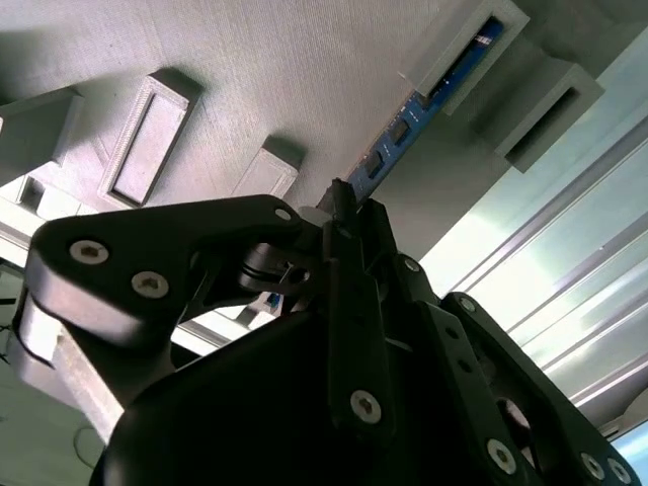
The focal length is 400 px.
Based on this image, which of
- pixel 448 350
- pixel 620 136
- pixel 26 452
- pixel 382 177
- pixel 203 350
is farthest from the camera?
pixel 26 452

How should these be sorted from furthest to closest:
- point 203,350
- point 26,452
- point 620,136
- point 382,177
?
1. point 26,452
2. point 203,350
3. point 620,136
4. point 382,177

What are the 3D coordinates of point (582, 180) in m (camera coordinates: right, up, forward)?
(0.114, 0.026, 0.174)

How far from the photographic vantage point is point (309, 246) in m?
0.121

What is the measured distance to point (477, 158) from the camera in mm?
164

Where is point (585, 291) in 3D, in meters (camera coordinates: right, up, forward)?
(0.135, -0.026, 0.205)

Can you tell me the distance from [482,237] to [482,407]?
128 millimetres

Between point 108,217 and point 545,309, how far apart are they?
0.692 feet

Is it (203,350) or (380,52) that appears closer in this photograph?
(380,52)

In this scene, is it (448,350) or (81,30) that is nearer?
(448,350)

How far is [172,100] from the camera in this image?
145mm

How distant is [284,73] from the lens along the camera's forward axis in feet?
0.488

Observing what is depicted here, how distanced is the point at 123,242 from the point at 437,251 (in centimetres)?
14.9

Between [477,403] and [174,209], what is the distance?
0.259ft

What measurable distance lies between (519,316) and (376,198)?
10.9 cm

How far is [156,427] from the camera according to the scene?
5.6 cm

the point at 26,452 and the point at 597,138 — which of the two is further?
the point at 26,452

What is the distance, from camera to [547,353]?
0.747 feet

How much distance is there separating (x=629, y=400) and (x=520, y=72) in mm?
219

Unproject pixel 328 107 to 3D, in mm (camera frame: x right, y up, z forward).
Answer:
(2, 51, 155)

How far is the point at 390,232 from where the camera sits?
0.138 m

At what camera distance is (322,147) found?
0.536 ft

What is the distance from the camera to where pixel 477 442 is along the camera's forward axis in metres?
0.066
